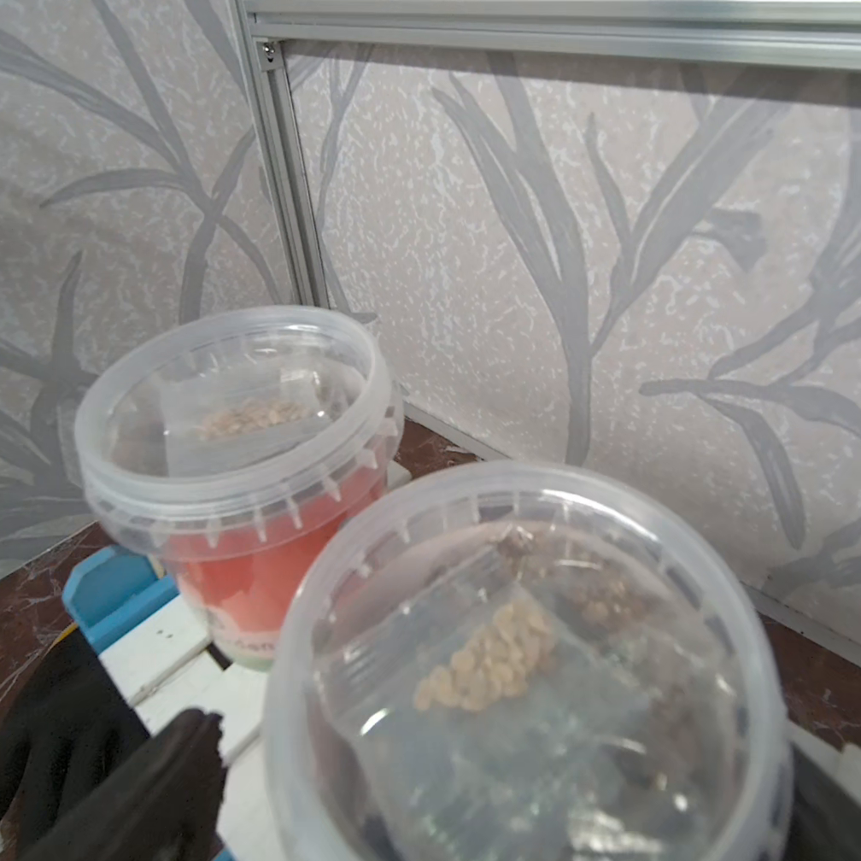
Quick sanity check: is the black glove at <71, 729> closer than 20 cm to the end effector tips? True or false? false
